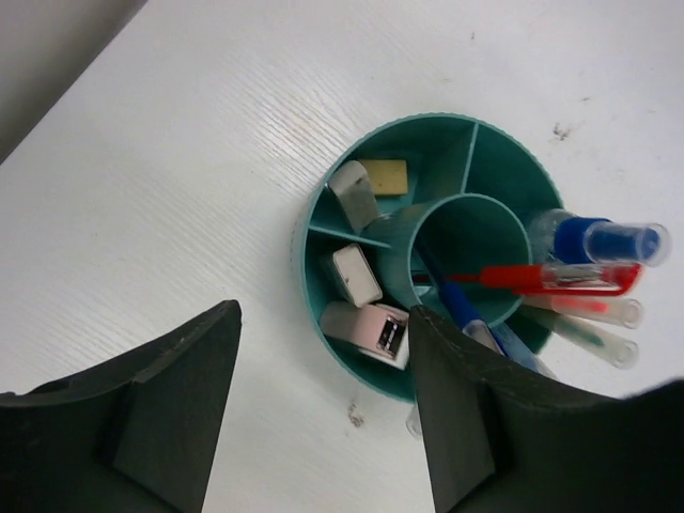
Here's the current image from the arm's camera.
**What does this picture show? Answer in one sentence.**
Two dark gripper fingers reach toward a round teal desk organizer holding pens and small blocky items on a white surface.

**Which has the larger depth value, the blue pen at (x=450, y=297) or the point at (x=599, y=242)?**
The blue pen is further away.

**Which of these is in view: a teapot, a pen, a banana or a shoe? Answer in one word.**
Pen

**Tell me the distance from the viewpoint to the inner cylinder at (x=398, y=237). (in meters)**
I'd estimate 0.194 metres.

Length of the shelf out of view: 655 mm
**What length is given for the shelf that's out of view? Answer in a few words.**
655 mm

